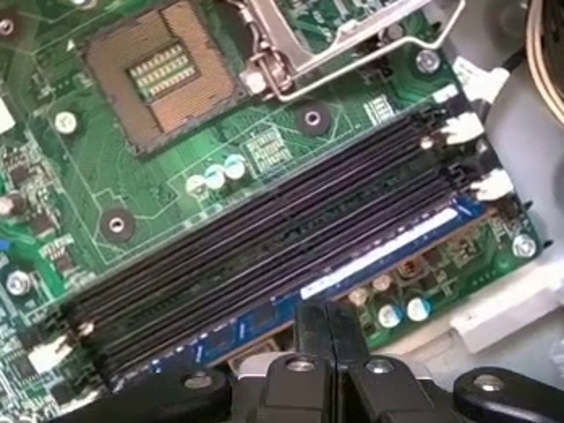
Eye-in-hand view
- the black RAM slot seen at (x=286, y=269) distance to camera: 0.212 m
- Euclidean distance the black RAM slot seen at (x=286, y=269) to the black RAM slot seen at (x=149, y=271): 0.045 m
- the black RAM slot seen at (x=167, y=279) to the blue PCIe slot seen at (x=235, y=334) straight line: 0.031 m
